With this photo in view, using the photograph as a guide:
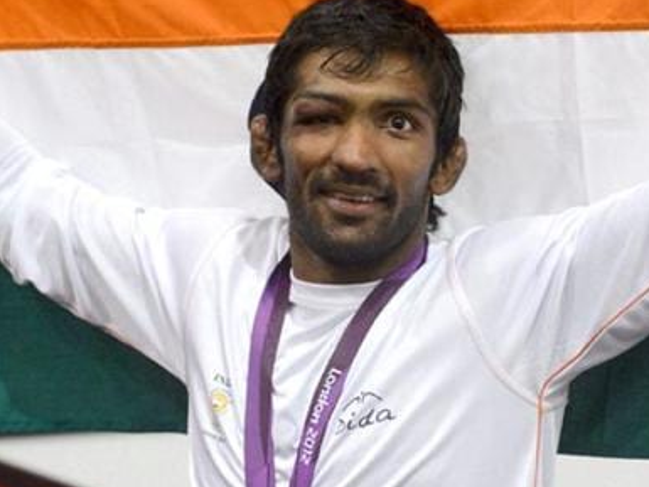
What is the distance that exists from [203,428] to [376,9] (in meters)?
0.55

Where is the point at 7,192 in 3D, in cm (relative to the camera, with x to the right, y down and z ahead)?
(-43, -7, 273)

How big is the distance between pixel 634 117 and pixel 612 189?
9 cm

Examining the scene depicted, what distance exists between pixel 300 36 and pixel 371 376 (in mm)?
414

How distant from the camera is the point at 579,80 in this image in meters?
2.49

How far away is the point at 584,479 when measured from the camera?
11.0 ft

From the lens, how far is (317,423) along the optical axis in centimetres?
229

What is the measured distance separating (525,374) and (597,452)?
0.28 m

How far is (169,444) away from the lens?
15.0 ft

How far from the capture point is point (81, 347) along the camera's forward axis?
2.91 meters

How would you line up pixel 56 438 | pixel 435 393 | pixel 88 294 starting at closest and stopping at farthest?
1. pixel 435 393
2. pixel 88 294
3. pixel 56 438

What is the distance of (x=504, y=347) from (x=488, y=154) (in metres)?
0.37

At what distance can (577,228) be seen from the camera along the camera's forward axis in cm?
225

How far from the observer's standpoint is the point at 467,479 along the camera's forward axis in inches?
88.6

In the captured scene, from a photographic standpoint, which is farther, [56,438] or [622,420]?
[56,438]

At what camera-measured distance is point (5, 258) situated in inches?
108

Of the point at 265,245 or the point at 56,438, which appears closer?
the point at 265,245

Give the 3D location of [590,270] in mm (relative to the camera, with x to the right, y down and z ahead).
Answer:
(294, 30, 2219)

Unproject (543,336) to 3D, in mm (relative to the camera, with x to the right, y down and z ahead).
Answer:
(246, 104, 2251)

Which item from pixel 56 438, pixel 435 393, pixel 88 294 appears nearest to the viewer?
pixel 435 393

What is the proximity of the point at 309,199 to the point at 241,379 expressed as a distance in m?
0.25

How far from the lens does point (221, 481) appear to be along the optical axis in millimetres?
2392
